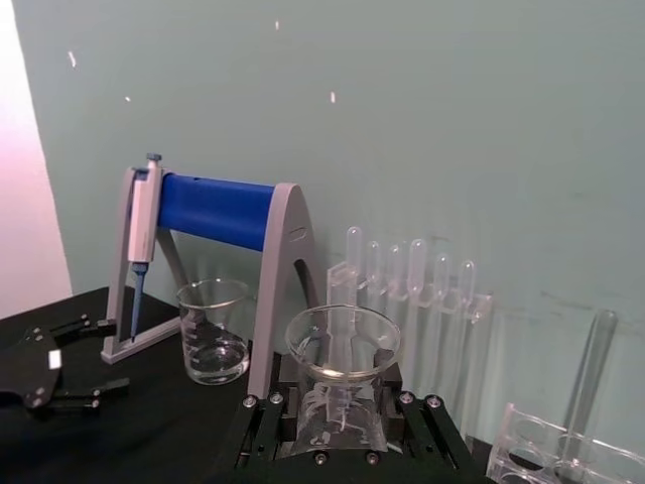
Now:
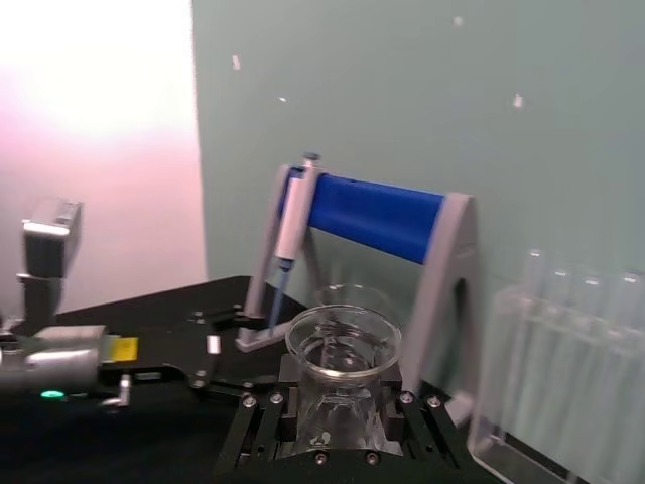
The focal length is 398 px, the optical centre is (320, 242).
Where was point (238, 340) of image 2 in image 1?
[102, 352]
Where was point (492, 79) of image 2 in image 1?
[310, 79]
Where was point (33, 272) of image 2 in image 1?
out of view
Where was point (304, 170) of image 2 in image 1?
[148, 172]
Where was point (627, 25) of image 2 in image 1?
[399, 37]
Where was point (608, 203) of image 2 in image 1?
[406, 182]
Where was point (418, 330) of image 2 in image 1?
[264, 311]
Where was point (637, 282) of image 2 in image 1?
[422, 245]
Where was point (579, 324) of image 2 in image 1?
[392, 285]
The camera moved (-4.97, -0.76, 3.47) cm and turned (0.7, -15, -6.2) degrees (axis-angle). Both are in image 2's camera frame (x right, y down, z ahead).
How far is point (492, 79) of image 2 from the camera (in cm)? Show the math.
In image 1: (310, 79)
Lens distortion: small
With the camera's turn undone = (310, 79) rotated by (-0.7, 15, 6.2) degrees = (434, 85)
Shift in x = 434 - 492 = -58 px
Pixels from centre = 434 - 320 = 114 px
Depth = (focal length * move right - pixels from centre * move ahead) / shift = (398 * (-4.97) - 114 * 3.47) / (-58) = (-1978.06 - 395.58) / (-58) = -2373.64 / (-58) = 40.9 cm
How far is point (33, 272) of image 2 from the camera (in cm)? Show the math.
In image 1: out of view, so can't triangulate
Depth: about 25.3 cm
